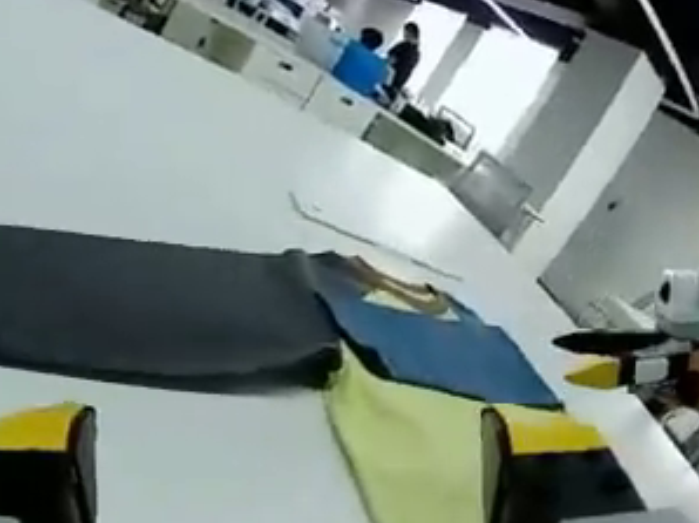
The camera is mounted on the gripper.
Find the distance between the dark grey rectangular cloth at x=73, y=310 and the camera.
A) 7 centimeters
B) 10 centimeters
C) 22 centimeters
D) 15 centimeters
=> C)
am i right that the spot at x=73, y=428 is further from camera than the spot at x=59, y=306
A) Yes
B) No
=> B)
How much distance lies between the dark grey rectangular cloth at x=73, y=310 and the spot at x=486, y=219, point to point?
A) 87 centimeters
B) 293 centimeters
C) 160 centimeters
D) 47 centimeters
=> B)
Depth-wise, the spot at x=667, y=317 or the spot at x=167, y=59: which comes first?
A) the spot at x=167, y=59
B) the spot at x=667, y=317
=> B)
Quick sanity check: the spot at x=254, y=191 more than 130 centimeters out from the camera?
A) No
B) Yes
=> A)
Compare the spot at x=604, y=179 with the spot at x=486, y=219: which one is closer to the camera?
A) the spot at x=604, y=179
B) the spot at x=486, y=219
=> B)
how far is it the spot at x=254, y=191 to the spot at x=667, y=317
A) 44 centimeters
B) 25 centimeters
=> A)
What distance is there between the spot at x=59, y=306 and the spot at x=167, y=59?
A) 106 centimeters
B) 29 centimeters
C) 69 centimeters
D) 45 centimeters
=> C)
